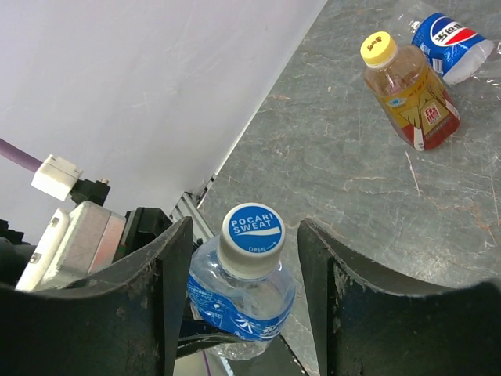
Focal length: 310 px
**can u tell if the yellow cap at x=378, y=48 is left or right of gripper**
Right.

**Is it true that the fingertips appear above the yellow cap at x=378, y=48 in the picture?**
No.

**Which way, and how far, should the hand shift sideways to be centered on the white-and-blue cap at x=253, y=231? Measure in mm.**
Right 4 millimetres.

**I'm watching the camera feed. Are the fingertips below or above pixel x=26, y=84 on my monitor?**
Below.

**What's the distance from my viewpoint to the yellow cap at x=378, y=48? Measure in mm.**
291 millimetres.

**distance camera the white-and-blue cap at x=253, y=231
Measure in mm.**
138 millimetres.

